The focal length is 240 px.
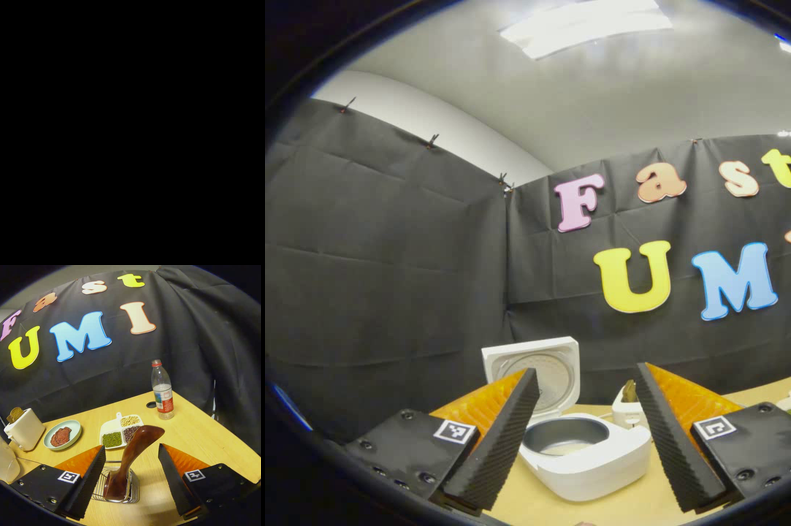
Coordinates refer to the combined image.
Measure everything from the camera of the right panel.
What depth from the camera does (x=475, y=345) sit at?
3.447 ft

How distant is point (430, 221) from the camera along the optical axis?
103.3 centimetres

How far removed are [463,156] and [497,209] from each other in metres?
0.977

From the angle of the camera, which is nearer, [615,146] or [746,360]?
[746,360]

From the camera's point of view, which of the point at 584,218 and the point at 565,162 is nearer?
the point at 584,218

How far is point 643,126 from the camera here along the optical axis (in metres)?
2.134

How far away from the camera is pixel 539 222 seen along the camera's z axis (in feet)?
4.282

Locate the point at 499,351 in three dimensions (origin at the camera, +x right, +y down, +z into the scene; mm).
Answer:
(-73, 227, 497)

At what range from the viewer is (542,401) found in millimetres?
511

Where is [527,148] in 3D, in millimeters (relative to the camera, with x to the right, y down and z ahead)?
(-96, -1774, 2868)

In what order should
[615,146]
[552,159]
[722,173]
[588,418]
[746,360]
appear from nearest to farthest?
1. [588,418]
2. [746,360]
3. [722,173]
4. [615,146]
5. [552,159]

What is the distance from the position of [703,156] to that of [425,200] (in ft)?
4.725

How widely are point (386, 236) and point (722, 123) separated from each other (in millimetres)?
3454

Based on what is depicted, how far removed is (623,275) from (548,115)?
2381 millimetres

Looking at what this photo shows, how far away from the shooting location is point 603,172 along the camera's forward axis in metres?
1.168

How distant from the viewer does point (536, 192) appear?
1.395 metres

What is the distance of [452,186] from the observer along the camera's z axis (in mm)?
1193

